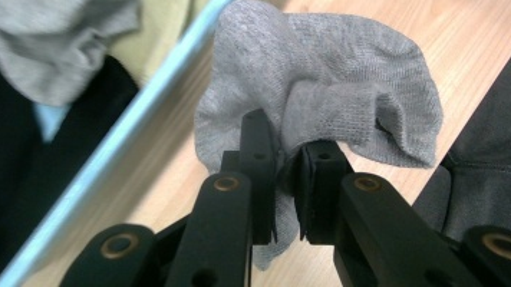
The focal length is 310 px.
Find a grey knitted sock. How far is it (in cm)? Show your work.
Pixel: (325, 68)
Edge pixels: (210, 85), (431, 81)
Span in pixels = √((431 − 210)² + (85 − 81)²) = 221 px
Real span ≈ 7.9 cm
Depth = focal length × real span / span in pixels = 310 × 7.9 / 221 = 11.1 cm
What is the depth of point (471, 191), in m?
0.335
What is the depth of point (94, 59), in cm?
17.1
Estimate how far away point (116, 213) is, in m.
0.201
